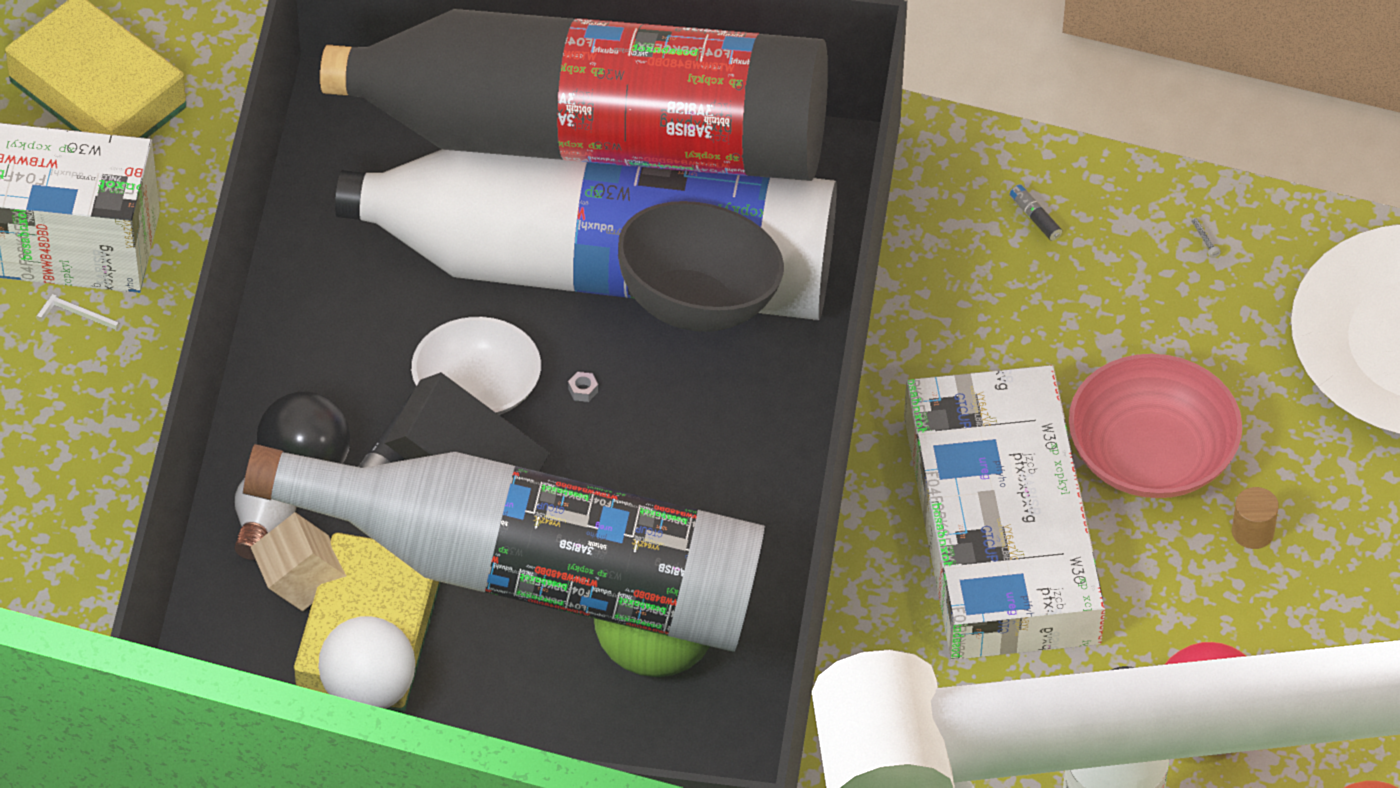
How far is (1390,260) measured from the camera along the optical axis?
11.553 feet

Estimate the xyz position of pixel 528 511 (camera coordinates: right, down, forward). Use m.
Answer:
(-0.099, 0.068, 3.205)

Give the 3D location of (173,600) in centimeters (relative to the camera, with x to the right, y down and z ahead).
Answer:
(-32.0, 12.6, 336.4)

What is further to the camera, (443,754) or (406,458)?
(406,458)

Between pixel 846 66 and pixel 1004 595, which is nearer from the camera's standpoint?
pixel 1004 595

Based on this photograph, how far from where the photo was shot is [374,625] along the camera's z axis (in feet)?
10.672

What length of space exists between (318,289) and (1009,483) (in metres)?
0.466

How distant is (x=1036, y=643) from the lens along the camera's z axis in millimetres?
3344

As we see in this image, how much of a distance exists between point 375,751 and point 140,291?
0.848m

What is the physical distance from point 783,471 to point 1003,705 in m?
0.661

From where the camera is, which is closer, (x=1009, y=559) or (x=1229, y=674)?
(x=1229, y=674)

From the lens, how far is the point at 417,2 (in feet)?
11.696

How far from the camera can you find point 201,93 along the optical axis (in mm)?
3608

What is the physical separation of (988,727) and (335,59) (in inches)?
33.74

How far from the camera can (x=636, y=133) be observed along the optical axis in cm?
340.1

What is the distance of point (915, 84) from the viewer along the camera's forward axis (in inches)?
181.60

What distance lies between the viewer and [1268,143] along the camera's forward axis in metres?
4.578
